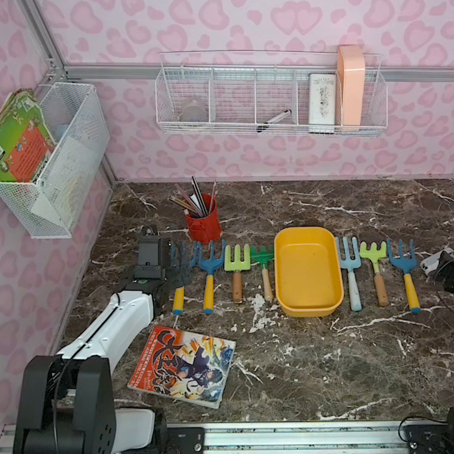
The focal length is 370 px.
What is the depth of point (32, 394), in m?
0.428
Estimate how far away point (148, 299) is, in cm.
61.3
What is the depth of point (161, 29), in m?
0.908
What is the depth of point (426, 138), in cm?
116.4
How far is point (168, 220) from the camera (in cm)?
113.9
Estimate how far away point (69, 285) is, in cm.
103.4
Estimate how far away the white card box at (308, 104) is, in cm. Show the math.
Actual size ≈ 15.0 cm
Edge pixels: (308, 133), (309, 74)
Size in the image = √((309 − 308)² + (133 − 74)²) = 59 px
Distance from the camera = focal length × actual size ÷ size in the image = 370 × 15.0 ÷ 59 = 94.1 cm
